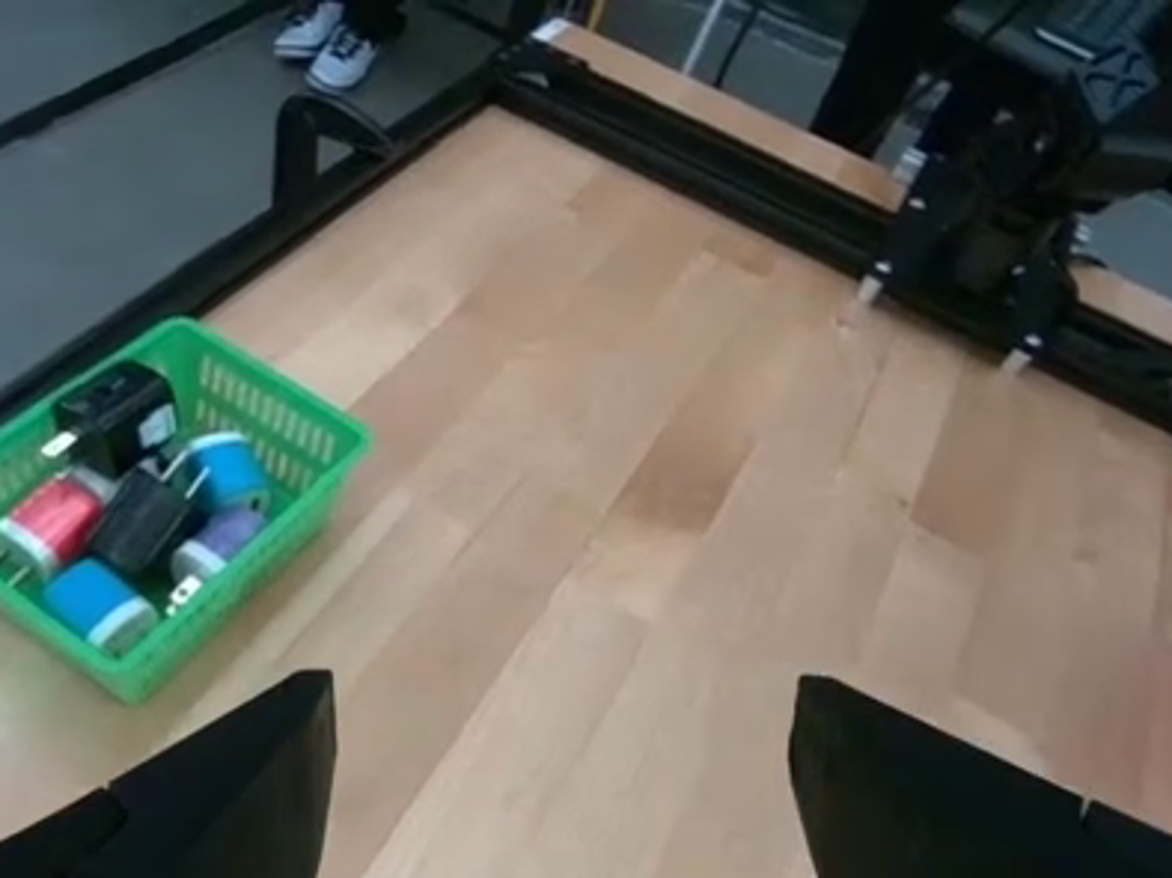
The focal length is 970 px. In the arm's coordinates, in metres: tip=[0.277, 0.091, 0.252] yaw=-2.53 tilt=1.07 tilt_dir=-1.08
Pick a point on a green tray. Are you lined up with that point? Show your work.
Green tray: at (239, 397)
Where the gripper would land, going straight down: below the picture
Gap right in the picture ≈ -0.073 m
Gap up in the picture ≈ 0.279 m
Picture right, in the arm's axes = (cos(yaw), sin(yaw)) = (cos(-2.53), sin(-2.53)) = (-0.819, -0.574)
Picture up, in the arm's axes = (-sin(yaw), cos(yaw)) = (0.574, -0.819)
Move = gap right × picture right + gap up × picture up = -0.073 × (-0.819, -0.574) + 0.279 × (0.574, -0.819) = (0.220, -0.187) m
Target = tip + move = (0.277, 0.091) + (0.220, -0.187) = (0.497, -0.096) m
Length of the move = √(0.220² + (-0.187)²) = 0.289 m
Lined up (within 0.02 m)? 0.289 ≥ 0.02, so no
